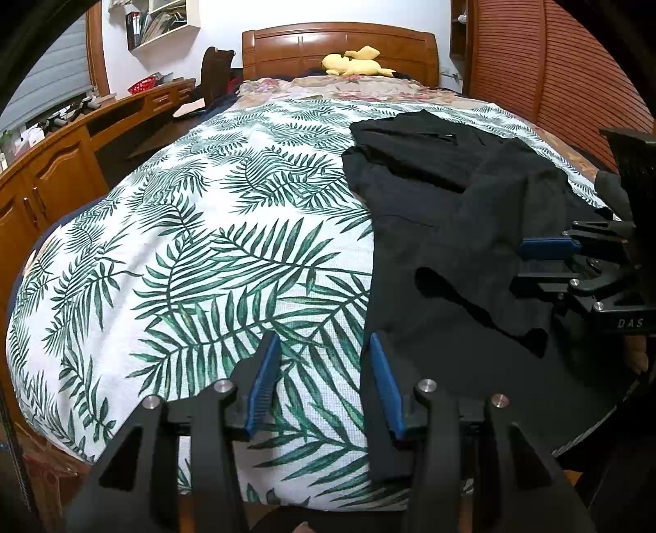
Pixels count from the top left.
Prompt: What's the range from the camera to the spot at pixel (170, 360)?
Response: ~112 millimeters

Prompt: From where the camera is, is the spot at pixel (346, 65) the more distant one compared to the bed @ (197, 254)? (Y/N)
Response: Y

Prompt: Who's closer to the camera, the spot at pixel (443, 347) or the spot at pixel (398, 221)?
Response: The spot at pixel (443, 347)

